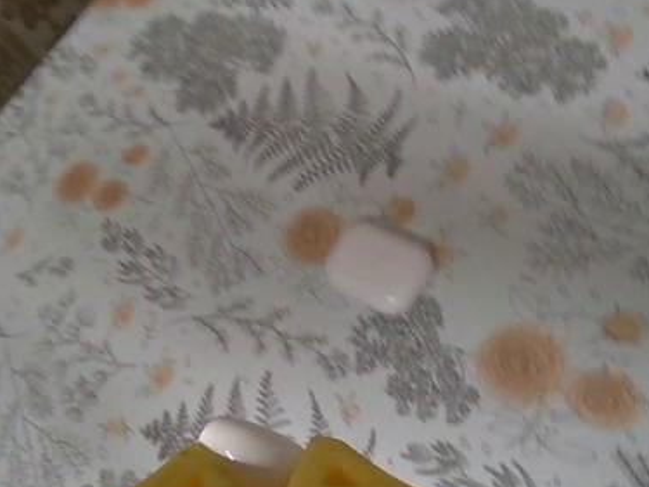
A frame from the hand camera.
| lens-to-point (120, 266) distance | 475 millimetres. |
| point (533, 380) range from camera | 360 millimetres. |
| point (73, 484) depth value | 407 millimetres. |
